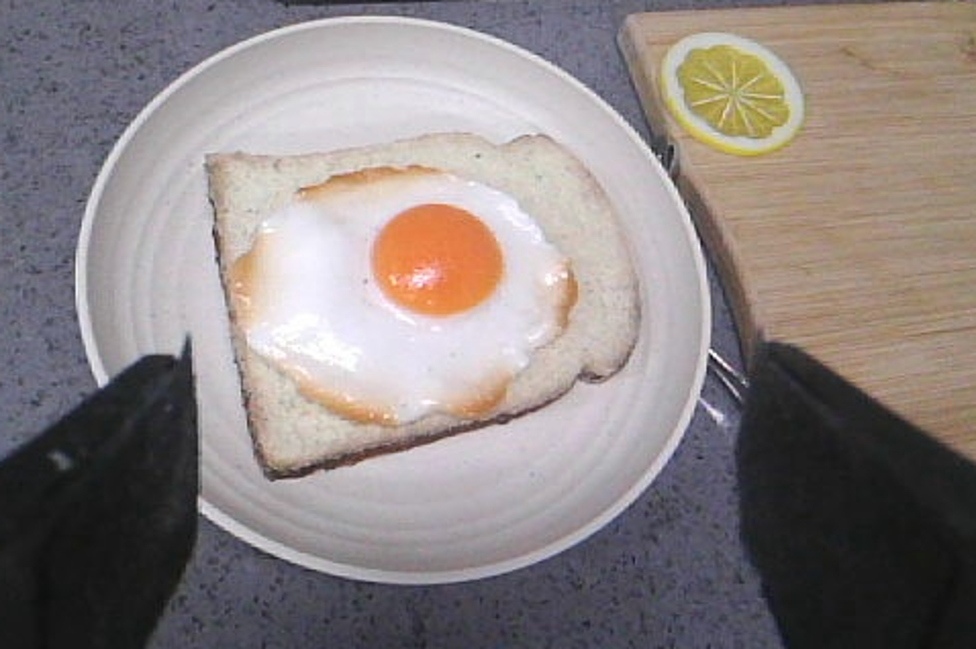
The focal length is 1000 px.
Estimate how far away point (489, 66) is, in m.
0.371
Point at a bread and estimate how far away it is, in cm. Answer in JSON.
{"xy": [297, 437], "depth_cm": 28.5}
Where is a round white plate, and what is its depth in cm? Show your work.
Pixel: (489, 501)
Edges: (209, 59), (587, 533)
Size in pixels = √((587 − 209)² + (533 − 59)²) = 606 px
Actual size ≈ 19.5 cm
Distance = focal length × actual size / size in pixels = 1000 × 19.5 / 606 = 32.2 cm
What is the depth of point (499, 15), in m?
0.416
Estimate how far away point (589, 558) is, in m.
0.300
